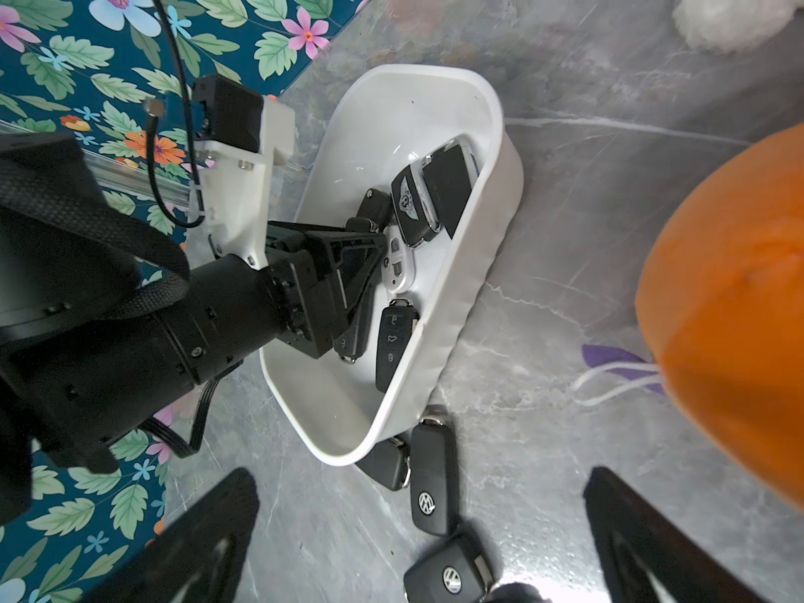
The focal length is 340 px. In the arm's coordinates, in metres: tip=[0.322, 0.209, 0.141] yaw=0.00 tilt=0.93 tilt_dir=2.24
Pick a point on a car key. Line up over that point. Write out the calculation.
Car key: pixel (434, 484)
Where the gripper would land: (557, 431)
Error right in the picture ≈ -0.076 m
Error up in the picture ≈ -0.037 m
Picture right, in the arm's axes = (cos(yaw), sin(yaw)) = (cos(0.00), sin(0.00)) = (1.000, 0.000)
Picture up, in the arm's axes = (-sin(yaw), cos(yaw)) = (0.000, 1.000)
Move = error right · picture right + error up · picture up = -0.076 · (1.000, 0.000) + (-0.037) · (0.000, 1.000) = (-0.076, -0.037) m
Target = tip + move = (0.322, 0.209) + (-0.076, -0.037) = (0.246, 0.172) m
Distance to move = √((-0.076)² + (-0.037)²) = 0.085 m
Lined up to begin with (within 0.02 m)? 0.085 ≥ 0.02, so no
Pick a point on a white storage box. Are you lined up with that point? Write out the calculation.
White storage box: pixel (407, 107)
Where the gripper would land: (557, 431)
Error right in the picture ≈ -0.081 m
Error up in the picture ≈ 0.219 m
Picture right, in the arm's axes = (cos(yaw), sin(yaw)) = (cos(0.00), sin(0.00)) = (1.000, 0.000)
Picture up, in the arm's axes = (-sin(yaw), cos(yaw)) = (0.000, 1.000)
Move = error right · picture right + error up · picture up = -0.081 · (1.000, 0.000) + 0.219 · (0.000, 1.000) = (-0.081, 0.219) m
Target = tip + move = (0.322, 0.209) + (-0.081, 0.219) = (0.241, 0.428) m
Distance to move = √((-0.081)² + 0.219²) = 0.233 m
Lined up (within 0.02 m)? 0.233 ≥ 0.02, so no
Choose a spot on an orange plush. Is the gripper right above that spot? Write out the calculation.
Orange plush: pixel (759, 287)
Where the gripper would land: (557, 431)
Error right in the picture ≈ 0.081 m
Error up in the picture ≈ 0.050 m
Picture right, in the arm's axes = (cos(yaw), sin(yaw)) = (cos(0.00), sin(0.00)) = (1.000, 0.000)
Picture up, in the arm's axes = (-sin(yaw), cos(yaw)) = (0.000, 1.000)
Move = error right · picture right + error up · picture up = 0.081 · (1.000, 0.000) + 0.050 · (0.000, 1.000) = (0.081, 0.050) m
Target = tip + move = (0.322, 0.209) + (0.081, 0.050) = (0.403, 0.259) m
Distance to move = √(0.081² + 0.050²) = 0.095 m
Lined up (within 0.02 m)? 0.095 ≥ 0.02, so no
